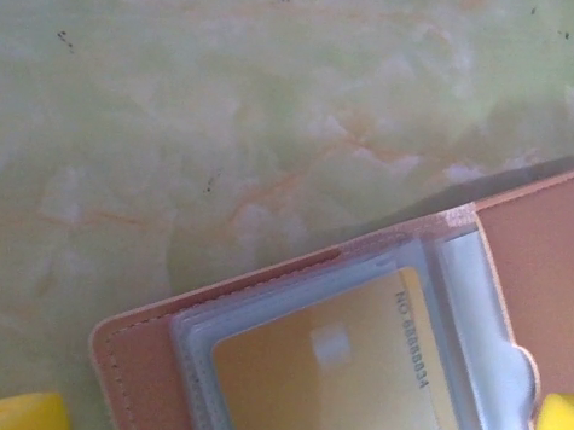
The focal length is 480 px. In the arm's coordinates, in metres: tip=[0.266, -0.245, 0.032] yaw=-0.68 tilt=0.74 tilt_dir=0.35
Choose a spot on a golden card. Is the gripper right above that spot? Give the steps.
Golden card: at (334, 388)
Spot straight below the gripper: (277, 375)
Offset right in the image ≈ 0.014 m
Offset up in the image ≈ -0.004 m
Image right, in the arm's axes = (cos(yaw), sin(yaw)) = (cos(-0.68), sin(-0.68)) = (0.778, -0.629)
Image up, in the arm's axes = (-sin(yaw), cos(yaw)) = (0.629, 0.778)
Move = offset right × image right + offset up × image up = 0.014 × (0.778, -0.629) + (-0.004) × (0.629, 0.778) = (0.008, -0.012) m
Goal = tip + move = (0.266, -0.245) + (0.008, -0.012) = (0.274, -0.257) m
Distance to move = √(0.008² + (-0.012)²) = 0.014 m
Lined up (within 0.02 m)? 0.014 < 0.02, so yes
